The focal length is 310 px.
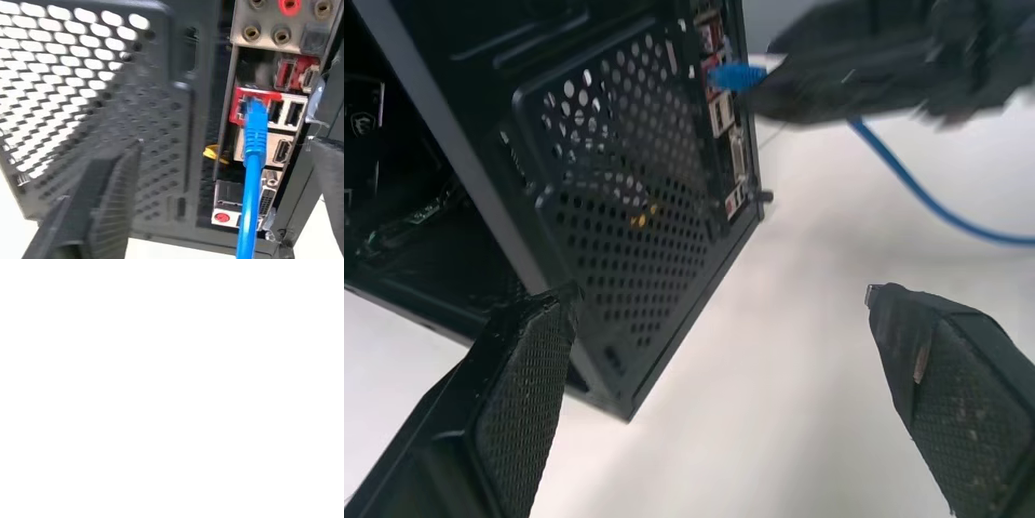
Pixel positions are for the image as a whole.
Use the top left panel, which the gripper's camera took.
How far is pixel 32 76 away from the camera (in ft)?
0.48

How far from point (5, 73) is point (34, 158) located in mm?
57

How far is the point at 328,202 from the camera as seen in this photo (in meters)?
0.09

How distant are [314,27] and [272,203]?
0.11 meters

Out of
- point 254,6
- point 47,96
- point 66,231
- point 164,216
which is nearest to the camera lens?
point 66,231

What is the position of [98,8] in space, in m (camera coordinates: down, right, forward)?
(-0.047, -0.028, 0.120)

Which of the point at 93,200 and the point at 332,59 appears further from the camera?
the point at 332,59

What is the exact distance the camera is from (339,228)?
0.08 meters

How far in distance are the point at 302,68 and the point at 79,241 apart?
0.11 meters

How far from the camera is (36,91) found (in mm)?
152

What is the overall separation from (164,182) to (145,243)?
6.5 cm

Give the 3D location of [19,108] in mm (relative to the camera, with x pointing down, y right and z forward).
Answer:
(-11, -77, 161)

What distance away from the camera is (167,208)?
0.20 meters

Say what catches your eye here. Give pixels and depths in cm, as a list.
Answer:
- port [252, 102]: 13.8 cm

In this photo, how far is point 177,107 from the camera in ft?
0.48

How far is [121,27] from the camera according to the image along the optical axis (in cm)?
12.4

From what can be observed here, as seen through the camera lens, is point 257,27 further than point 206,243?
No

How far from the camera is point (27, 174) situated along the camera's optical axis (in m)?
0.20
